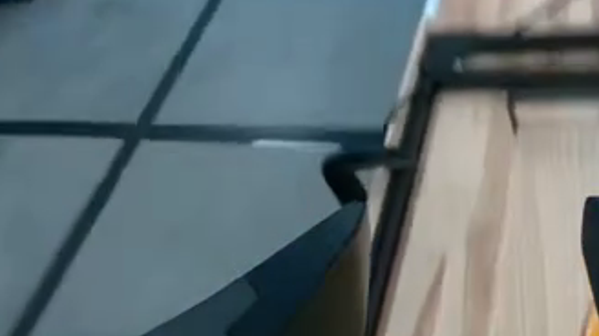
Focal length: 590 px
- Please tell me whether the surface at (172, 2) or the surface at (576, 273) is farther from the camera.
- The surface at (172, 2).
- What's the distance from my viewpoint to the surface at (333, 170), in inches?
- Roughly 24 in.
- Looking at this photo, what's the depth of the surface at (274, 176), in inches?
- Roughly 72 in.
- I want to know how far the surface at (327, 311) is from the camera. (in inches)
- Roughly 3 in.
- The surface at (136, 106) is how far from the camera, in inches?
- Roughly 90 in.
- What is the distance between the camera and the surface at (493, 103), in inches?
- Roughly 24 in.
